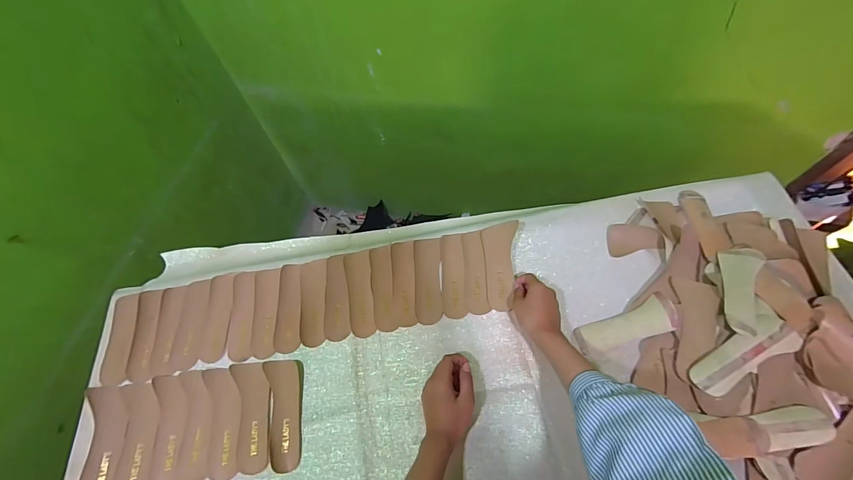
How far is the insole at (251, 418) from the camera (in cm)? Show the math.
Edges: (247, 363), (256, 473)
Real size ≈ 16.5 cm
Size in the image = √((256 - 247)² + (473 - 363)²) = 110 px
Focal length ≈ 360 px
Distance from the camera = focal length · real size / size in the image = 360 · 16.5 / 110 = 54.0 cm
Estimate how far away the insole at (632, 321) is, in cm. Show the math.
Edges: (580, 349), (675, 307)
Real size ≈ 15.6 cm
Size in the image = √((675 - 580)² + (349 - 307)²) = 104 px
Distance from the camera = focal length · real size / size in the image = 360 · 15.6 / 104 = 54.0 cm
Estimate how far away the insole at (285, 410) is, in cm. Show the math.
Edges: (282, 360), (290, 472)
Real size ≈ 16.7 cm
Size in the image = √((290 - 282)² + (472 - 360)²) = 112 px
Distance from the camera = focal length · real size / size in the image = 360 · 16.7 / 112 = 53.7 cm
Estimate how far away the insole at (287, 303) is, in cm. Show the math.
Edges: (287, 265), (287, 353)
Real size ≈ 14.8 cm
Size in the image = 353 - 265 = 88 px
Distance from the camera = focal length · real size / size in the image = 360 · 14.8 / 88 = 60.5 cm
